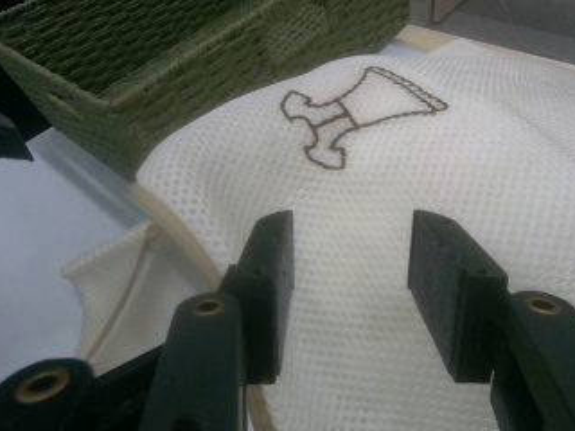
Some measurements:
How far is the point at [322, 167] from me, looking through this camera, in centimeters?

17.7 centimeters

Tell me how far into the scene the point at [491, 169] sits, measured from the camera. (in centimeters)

15.1 centimeters

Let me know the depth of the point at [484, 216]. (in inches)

5.5 inches

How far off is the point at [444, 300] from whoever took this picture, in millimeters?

77 millimeters

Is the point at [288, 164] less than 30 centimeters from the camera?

yes

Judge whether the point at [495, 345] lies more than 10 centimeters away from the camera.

no

